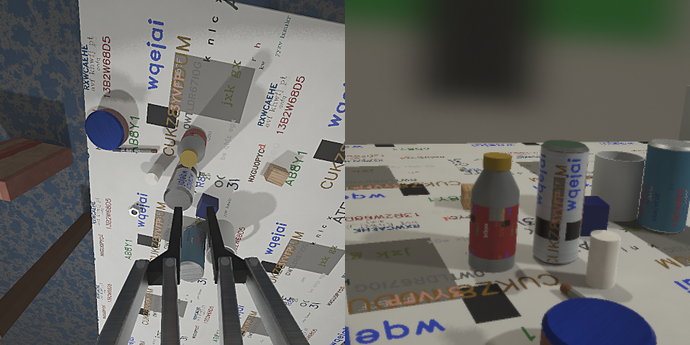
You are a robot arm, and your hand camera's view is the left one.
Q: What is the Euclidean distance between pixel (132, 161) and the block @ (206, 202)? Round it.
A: 20 centimetres.
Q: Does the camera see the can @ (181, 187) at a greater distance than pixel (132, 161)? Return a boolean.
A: False
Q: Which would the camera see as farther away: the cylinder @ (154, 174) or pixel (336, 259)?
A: Pixel (336, 259).
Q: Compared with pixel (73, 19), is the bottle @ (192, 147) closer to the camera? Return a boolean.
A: True
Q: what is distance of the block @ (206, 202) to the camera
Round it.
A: 46 centimetres.
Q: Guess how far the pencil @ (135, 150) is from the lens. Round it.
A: 47 centimetres.
